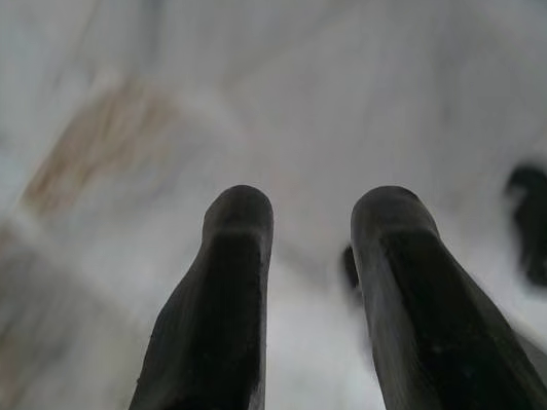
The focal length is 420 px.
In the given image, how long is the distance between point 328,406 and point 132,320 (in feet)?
1.070

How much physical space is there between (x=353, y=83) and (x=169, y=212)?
0.335 metres

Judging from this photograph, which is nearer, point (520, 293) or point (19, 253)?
point (520, 293)

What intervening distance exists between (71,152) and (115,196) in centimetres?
9.6

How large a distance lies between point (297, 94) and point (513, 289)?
16.62 inches

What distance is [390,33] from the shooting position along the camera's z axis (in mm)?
592

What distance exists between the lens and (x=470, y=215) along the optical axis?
59.8 cm

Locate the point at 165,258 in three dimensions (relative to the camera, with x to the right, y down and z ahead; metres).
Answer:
(-0.166, 0.082, 0.647)

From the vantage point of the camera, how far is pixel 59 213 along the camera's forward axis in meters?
0.650

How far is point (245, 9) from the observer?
60.3cm

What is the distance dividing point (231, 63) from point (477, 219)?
0.424 meters

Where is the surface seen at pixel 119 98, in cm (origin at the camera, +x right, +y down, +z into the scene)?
(-23.1, -16.1, 62.7)

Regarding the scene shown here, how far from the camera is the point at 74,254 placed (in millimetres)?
653

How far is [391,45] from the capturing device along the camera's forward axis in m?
0.593

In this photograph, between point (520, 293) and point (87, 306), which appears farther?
point (87, 306)

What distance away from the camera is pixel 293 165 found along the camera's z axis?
618 mm

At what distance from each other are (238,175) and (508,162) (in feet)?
1.284

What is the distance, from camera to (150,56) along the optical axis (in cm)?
61.7

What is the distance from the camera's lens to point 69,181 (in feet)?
2.119

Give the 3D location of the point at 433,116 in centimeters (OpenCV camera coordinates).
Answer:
(23.0, -12.7, 59.4)
